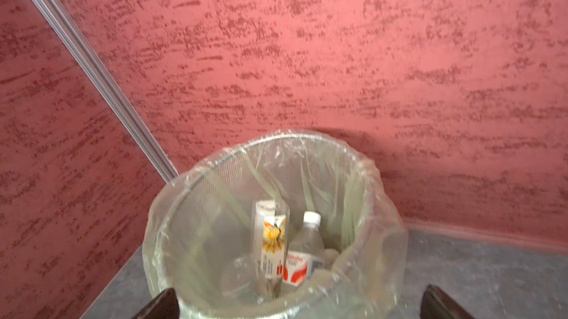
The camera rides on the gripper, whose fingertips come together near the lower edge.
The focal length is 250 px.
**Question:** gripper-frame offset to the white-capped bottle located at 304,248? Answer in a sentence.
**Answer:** You'd move 1.9cm to the right, 23.8cm down and 26.3cm forward.

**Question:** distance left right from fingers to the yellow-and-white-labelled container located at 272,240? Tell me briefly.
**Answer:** Best guess: 3.6cm to the left.

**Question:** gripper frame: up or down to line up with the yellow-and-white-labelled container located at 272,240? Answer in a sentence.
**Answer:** You'd move down.

